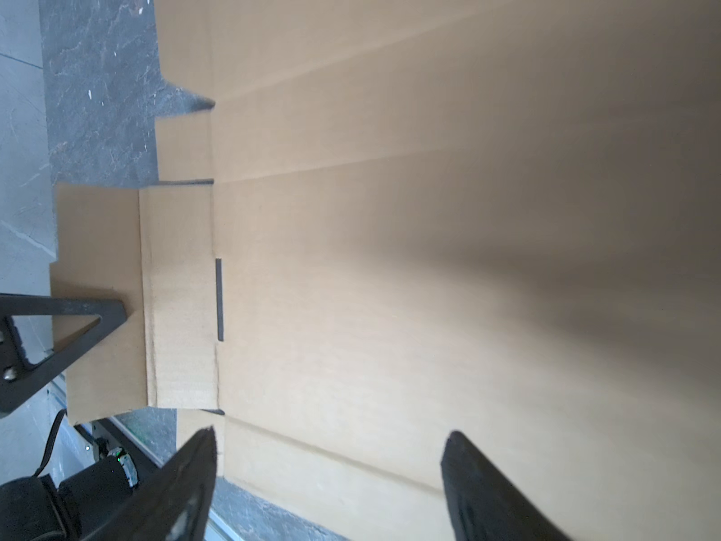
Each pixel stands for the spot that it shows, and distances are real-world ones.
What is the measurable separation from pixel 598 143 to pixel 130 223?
27.9 centimetres

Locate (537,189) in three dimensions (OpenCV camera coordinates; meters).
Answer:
(0.076, -0.033, 0.140)

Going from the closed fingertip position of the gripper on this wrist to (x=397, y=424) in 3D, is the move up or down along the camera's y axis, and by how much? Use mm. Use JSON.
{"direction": "down", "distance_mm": 30}

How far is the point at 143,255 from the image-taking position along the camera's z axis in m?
0.214

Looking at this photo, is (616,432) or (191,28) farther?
(191,28)

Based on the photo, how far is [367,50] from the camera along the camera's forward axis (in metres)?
0.162

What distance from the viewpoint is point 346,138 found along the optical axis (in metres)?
0.169

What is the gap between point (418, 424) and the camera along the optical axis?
0.169 metres

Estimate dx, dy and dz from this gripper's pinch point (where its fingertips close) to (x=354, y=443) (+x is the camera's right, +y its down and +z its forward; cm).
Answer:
(0.4, 4.8, 9.1)

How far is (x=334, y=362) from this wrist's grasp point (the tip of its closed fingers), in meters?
0.091

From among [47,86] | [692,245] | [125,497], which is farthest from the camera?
[47,86]

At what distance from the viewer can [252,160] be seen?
19.8 centimetres

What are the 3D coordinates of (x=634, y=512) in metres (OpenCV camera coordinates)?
(0.113, 0.094, 0.138)

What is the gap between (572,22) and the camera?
13.0 cm

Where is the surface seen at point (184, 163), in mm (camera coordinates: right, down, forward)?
(-140, -79, 228)

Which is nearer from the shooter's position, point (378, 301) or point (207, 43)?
point (378, 301)

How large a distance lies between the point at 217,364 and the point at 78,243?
12.4cm

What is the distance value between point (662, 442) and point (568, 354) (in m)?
0.042

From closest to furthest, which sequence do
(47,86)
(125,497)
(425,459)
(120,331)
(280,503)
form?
1. (425,459)
2. (120,331)
3. (280,503)
4. (125,497)
5. (47,86)

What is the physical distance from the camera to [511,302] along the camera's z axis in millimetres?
148

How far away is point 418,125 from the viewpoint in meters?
0.155

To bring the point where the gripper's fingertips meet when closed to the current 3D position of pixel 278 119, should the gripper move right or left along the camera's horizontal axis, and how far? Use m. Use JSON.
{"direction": "left", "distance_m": 0.044}

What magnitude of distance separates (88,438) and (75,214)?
1.219 ft

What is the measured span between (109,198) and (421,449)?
0.257 metres

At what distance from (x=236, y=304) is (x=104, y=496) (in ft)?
1.004

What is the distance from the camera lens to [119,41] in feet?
0.913

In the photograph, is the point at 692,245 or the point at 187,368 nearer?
the point at 692,245
